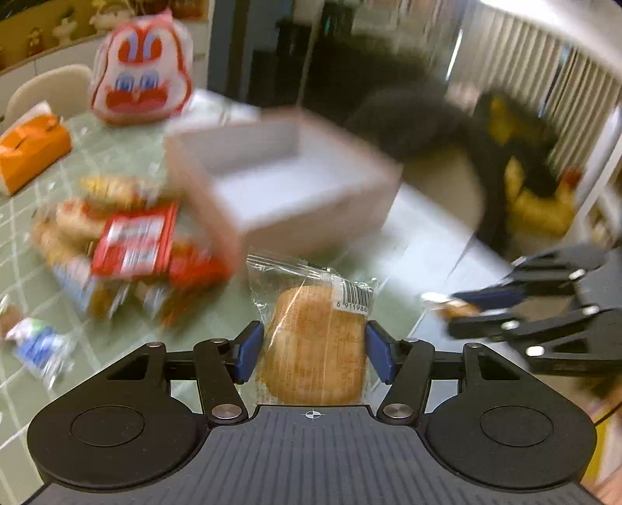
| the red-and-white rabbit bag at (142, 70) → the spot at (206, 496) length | 56.6 centimeters |
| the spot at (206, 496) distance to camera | 3.5 centimeters |
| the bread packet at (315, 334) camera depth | 13.2 centimeters |
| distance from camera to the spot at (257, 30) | 215.8 centimeters |
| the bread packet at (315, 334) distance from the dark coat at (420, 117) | 65.2 centimeters |
